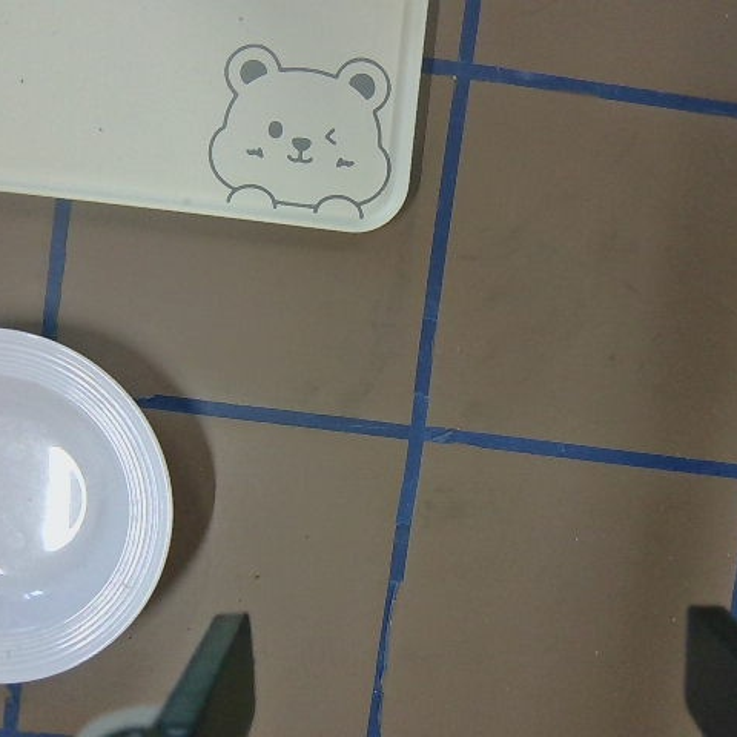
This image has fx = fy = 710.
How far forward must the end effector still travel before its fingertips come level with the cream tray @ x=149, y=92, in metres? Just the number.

0.316

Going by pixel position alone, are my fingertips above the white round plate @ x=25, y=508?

No

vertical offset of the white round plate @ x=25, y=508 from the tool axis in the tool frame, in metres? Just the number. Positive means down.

0.063

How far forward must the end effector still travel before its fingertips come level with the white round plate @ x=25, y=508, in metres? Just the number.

0.304

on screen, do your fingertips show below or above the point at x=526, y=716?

Above

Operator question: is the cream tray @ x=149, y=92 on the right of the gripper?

No

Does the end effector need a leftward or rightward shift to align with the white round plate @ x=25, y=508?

left

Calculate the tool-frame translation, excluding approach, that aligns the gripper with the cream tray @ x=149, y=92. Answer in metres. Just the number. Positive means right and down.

-0.182, -0.207

